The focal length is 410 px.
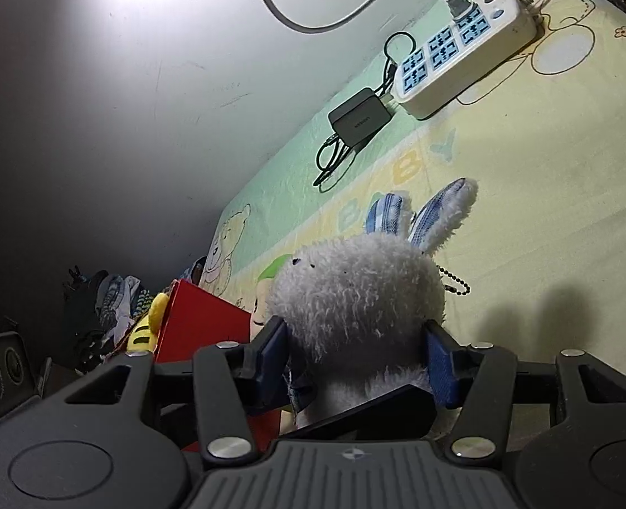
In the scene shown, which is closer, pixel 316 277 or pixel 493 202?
pixel 316 277

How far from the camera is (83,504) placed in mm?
42

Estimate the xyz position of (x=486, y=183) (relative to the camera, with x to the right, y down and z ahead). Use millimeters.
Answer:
(131, -53, 292)

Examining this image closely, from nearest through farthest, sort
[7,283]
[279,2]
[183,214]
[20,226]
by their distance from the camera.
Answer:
[279,2] → [183,214] → [20,226] → [7,283]

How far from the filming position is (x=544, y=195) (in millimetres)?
240

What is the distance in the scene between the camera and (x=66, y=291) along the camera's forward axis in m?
1.258

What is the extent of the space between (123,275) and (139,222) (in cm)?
27.9

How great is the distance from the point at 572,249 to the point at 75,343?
1.116 m

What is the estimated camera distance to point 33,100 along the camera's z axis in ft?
2.351

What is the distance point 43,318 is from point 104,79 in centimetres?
130.5

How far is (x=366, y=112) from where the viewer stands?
463 mm

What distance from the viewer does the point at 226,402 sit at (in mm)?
73

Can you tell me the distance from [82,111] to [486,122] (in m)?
0.783

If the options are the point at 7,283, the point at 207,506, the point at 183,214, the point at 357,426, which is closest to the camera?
the point at 207,506

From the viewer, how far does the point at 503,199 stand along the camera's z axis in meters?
0.271

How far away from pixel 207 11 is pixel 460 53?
1.447 ft

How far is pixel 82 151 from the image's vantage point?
32.37 inches

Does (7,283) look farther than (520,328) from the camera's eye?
Yes

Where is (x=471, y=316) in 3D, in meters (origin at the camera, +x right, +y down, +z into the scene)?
(0.100, 0.041, 0.250)

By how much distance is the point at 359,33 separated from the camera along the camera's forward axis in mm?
587

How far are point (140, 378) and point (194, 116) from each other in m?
0.742

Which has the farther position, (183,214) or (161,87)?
(183,214)

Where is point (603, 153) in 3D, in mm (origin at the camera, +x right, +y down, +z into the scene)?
(181, -62, 209)
